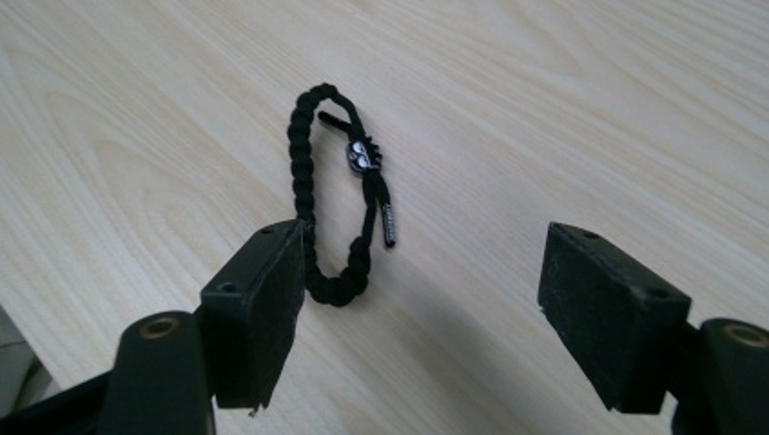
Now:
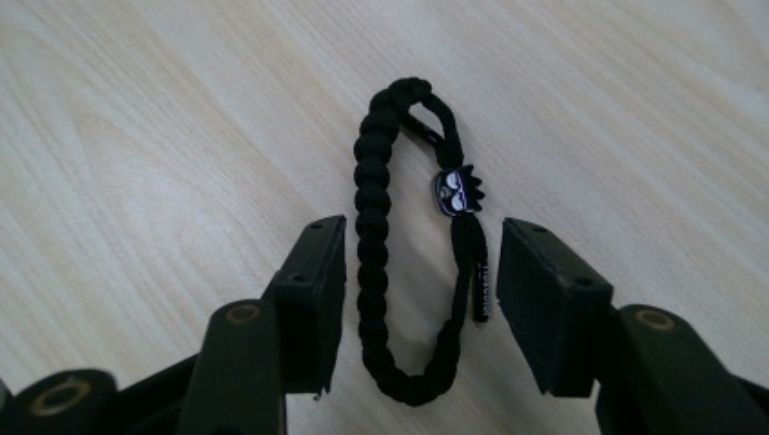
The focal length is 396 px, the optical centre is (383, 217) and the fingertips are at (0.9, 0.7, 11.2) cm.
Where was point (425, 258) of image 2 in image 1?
[346, 208]
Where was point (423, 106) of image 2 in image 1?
[332, 101]
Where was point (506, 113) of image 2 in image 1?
[398, 107]
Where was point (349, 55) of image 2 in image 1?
[286, 83]
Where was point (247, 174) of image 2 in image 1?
[217, 167]
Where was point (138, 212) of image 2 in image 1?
[138, 203]
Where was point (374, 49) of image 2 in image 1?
[303, 78]
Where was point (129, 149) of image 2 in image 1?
[134, 161]
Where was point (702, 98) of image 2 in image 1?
[534, 84]
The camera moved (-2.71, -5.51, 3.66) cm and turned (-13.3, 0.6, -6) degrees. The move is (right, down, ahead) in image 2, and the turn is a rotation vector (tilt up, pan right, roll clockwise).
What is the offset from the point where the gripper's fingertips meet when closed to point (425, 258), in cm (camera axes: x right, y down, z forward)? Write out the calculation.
Match in image 1: (346, 208)
Lens distortion: small
With the camera's turn undone = (346, 208) rotated by (13.3, -0.6, 6) degrees = (347, 110)
Disparity in y = 110 - 258 = -148 px
Pixels from centre = 110 - 217 = -107 px
Depth = (focal length · move down - pixels from centre · move ahead) / disparity = (396 · (-5.51) - (-107) · 3.66) / (-148) = (-2181.96 - (-391.62)) / (-148) = -1790.34 / (-148) = 12.1 cm
Right of the camera = (x - centre x) · depth / focal length = (425 - 383) · 12.1 / 396 = 1.3 cm
Down from the camera = (y - centre y) · depth / focal length = (258 - 217) · 12.1 / 396 = 1.3 cm
Offset = (right, down, depth) - fingertips = (1.3, 1.3, 12.1) - (0.9, 0.7, 11.2) = (0.4, 0.6, 0.9) cm
Between the fingers? maybe
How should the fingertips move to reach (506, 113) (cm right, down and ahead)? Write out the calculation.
Match in image 1: (398, 107)
Lens distortion: small
With the camera's turn undone = (398, 107) rotated by (13.3, -0.6, 6) degrees = (413, 2)
Disparity in y = 2 - 113 = -111 px
Pixels from centre = 2 - 217 = -215 px
Depth = (focal length · move down - pixels from centre · move ahead) / disparity = (396 · (-5.51) - (-215) · 3.66) / (-111) = (-2181.96 - (-786.9)) / (-111) = -1395.06 / (-111) = 12.6 cm
Right of the camera = (x - centre x) · depth / focal length = (506 - 383) · 12.6 / 396 = 3.9 cm
Down from the camera = (y - centre y) · depth / focal length = (113 - 217) · 12.6 / 396 = -3.3 cm
Offset = (right, down, depth) - fingertips = (3.9, -3.3, 12.6) - (0.9, 0.7, 11.2) = (3.0, -4.0, 1.4) cm
Between the fingers? no
